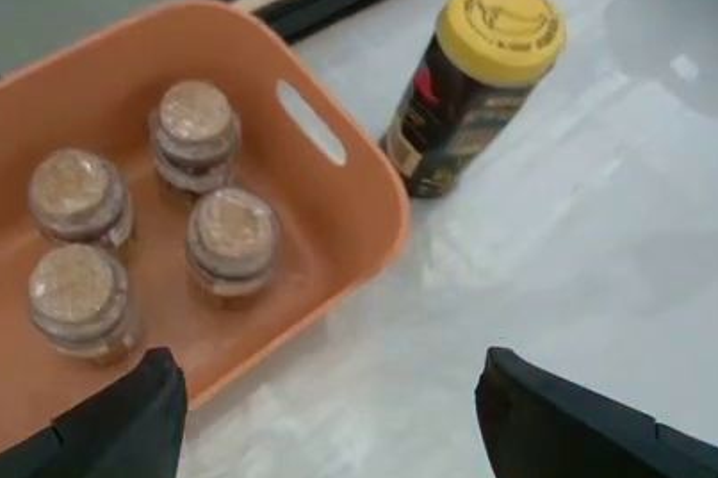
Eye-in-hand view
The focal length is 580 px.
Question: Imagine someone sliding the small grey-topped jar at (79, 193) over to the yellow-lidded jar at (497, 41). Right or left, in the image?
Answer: right

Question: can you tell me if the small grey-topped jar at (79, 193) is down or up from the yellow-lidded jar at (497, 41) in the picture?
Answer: down

